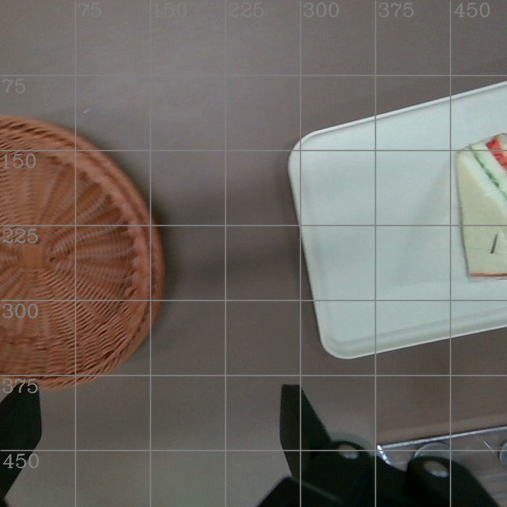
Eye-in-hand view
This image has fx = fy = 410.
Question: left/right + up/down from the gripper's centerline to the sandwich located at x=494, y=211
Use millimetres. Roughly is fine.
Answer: right by 299 millimeters / up by 59 millimeters

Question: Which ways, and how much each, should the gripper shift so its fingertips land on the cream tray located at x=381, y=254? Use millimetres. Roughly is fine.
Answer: right by 222 millimeters / up by 9 millimeters / forward by 293 millimeters

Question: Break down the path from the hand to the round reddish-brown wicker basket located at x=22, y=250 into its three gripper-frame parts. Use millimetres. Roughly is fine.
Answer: left by 177 millimeters / up by 12 millimeters / forward by 299 millimeters

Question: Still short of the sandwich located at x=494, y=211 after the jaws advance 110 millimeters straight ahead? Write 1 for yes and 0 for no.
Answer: 1

